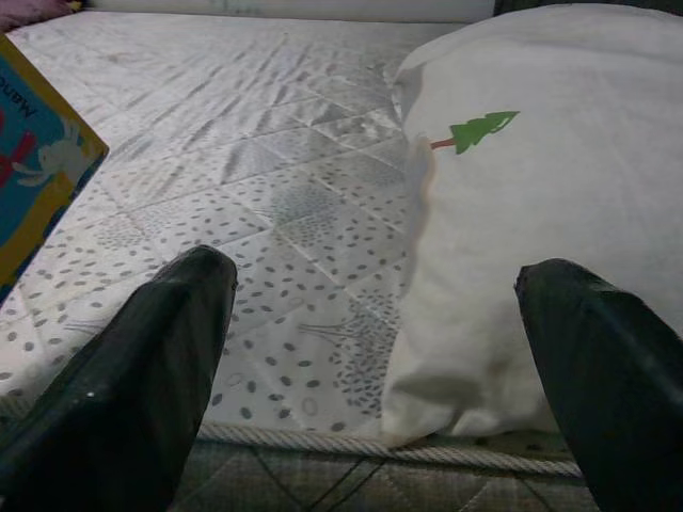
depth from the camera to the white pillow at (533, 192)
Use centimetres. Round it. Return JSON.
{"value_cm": 23}
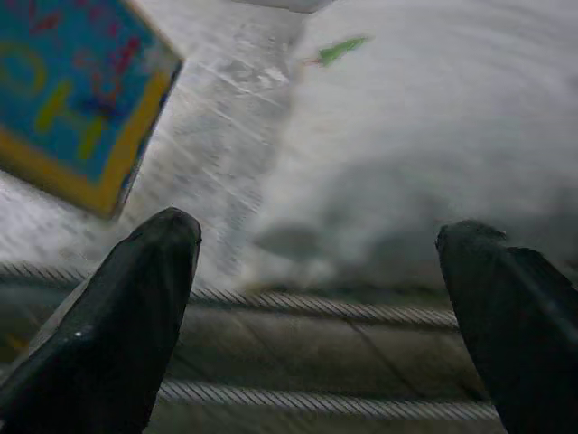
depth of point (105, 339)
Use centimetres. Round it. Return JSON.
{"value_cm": 6}
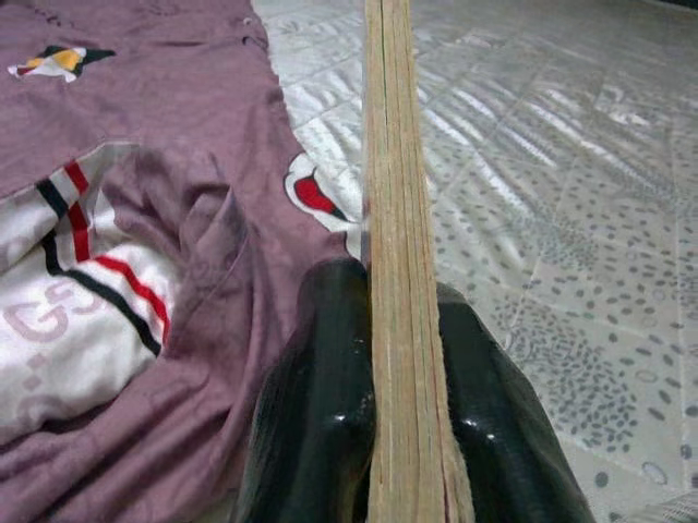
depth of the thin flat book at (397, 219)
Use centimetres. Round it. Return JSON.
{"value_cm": 8}
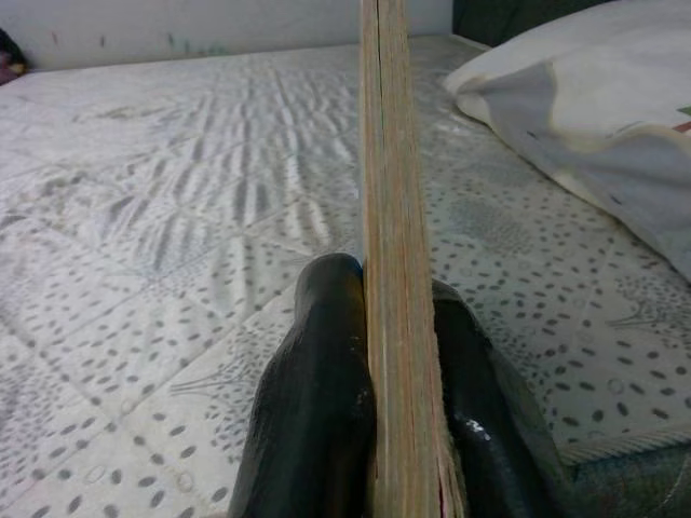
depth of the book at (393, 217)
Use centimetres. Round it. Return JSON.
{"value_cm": 7}
